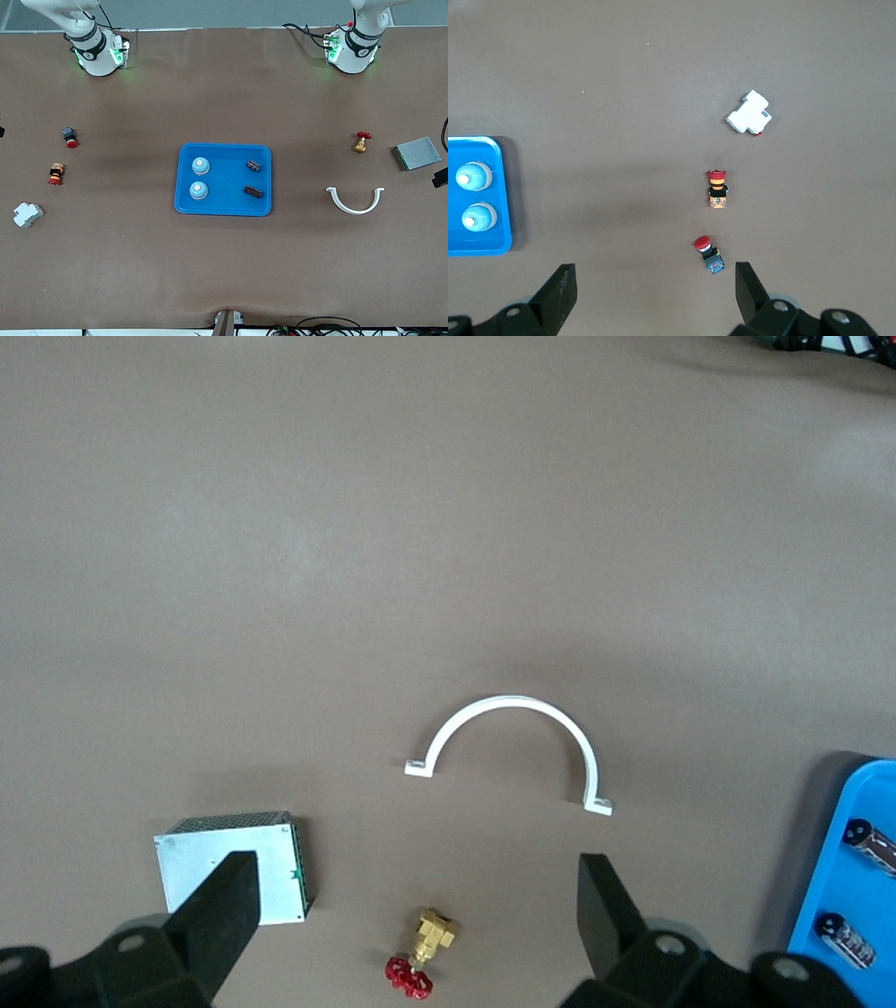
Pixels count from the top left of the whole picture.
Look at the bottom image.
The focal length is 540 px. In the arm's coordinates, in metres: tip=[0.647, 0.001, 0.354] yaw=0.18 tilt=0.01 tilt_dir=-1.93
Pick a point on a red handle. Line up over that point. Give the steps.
Red handle: pixel (408, 979)
Spot straight below the gripper: (443, 707)
Offset right in the picture ≈ -0.041 m
Offset up in the picture ≈ -0.262 m
Picture right, in the arm's axes = (cos(yaw), sin(yaw)) = (cos(0.18), sin(0.18)) = (0.984, 0.179)
Picture up, in the arm's axes = (-sin(yaw), cos(yaw)) = (-0.179, 0.984)
Move = offset right × picture right + offset up × picture up = -0.041 × (0.984, 0.179) + (-0.262) × (-0.179, 0.984) = (0.007, -0.265) m
New position = tip + move = (0.647, 0.001) + (0.007, -0.265) = (0.654, -0.264) m
Distance to move = √(0.007² + (-0.265)²) = 0.265 m
Lined up before the move (within 0.02 m)? 0.265 ≥ 0.02, so no
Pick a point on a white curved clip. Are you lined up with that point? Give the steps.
White curved clip: pixel (512, 703)
Spot straight below the gripper: (443, 707)
Offset right in the picture ≈ 0.064 m
Offset up in the picture ≈ 0.007 m
Picture right, in the arm's axes = (cos(yaw), sin(yaw)) = (cos(0.18), sin(0.18)) = (0.984, 0.179)
Picture up, in the arm's axes = (-sin(yaw), cos(yaw)) = (-0.179, 0.984)
Move = offset right × picture right + offset up × picture up = 0.064 × (0.984, 0.179) + 0.007 × (-0.179, 0.984) = (0.062, 0.018) m
New position = tip + move = (0.647, 0.001) + (0.062, 0.018) = (0.709, 0.019) m
Distance to move = √(0.062² + 0.018²) = 0.065 m
Lined up (within 0.02 m)? 0.065 ≥ 0.02, so no
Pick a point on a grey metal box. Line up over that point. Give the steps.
Grey metal box: pixel (195, 866)
Spot straight below the gripper: (443, 707)
Offset right in the picture ≈ -0.236 m
Offset up in the picture ≈ -0.140 m
Picture right, in the arm's axes = (cos(yaw), sin(yaw)) = (cos(0.18), sin(0.18)) = (0.984, 0.179)
Picture up, in the arm's axes = (-sin(yaw), cos(yaw)) = (-0.179, 0.984)
Move = offset right × picture right + offset up × picture up = -0.236 × (0.984, 0.179) + (-0.140) × (-0.179, 0.984) = (-0.207, -0.180) m
New position = tip + move = (0.647, 0.001) + (-0.207, -0.180) = (0.440, -0.179) m
Distance to move = √((-0.207)² + (-0.180)²) = 0.274 m
Lined up before the move (within 0.02 m)? 0.274 ≥ 0.02, so no
